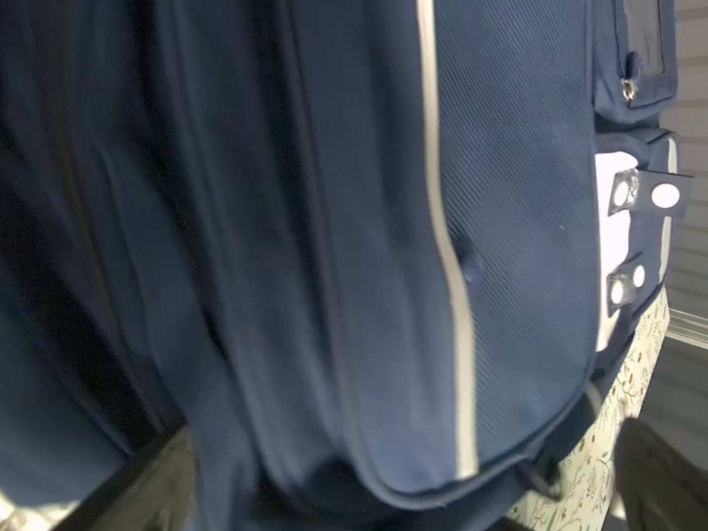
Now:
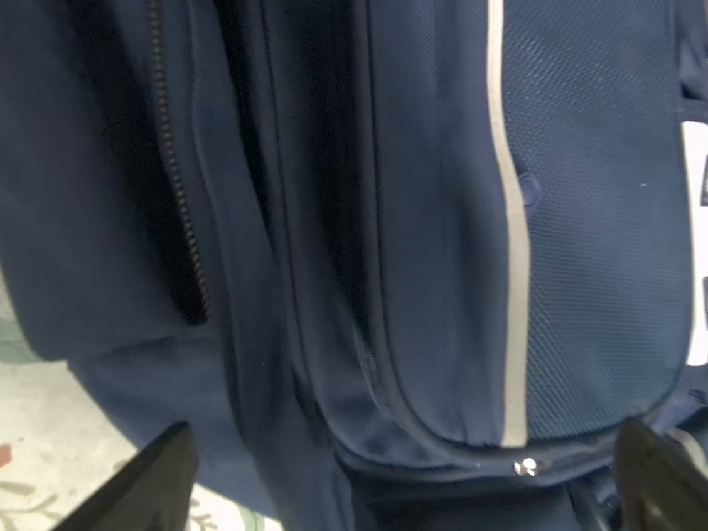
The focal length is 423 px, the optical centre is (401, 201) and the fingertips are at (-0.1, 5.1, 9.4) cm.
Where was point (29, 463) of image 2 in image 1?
out of view
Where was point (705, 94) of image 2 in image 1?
[617, 118]
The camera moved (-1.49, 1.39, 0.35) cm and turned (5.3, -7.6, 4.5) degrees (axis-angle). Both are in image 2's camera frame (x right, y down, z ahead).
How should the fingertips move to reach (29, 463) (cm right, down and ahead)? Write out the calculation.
Same point in image 1: out of view, so can't triangulate
Depth: about 13.0 cm
Right of the camera: about -11.5 cm
Down from the camera: about 7.5 cm
From the fingertips = (right, down, depth) - fingertips = (-11.5, 7.5, 13.0) - (-0.1, 5.1, 9.4) = (-11.4, 2.4, 3.6) cm
Between the fingers? no
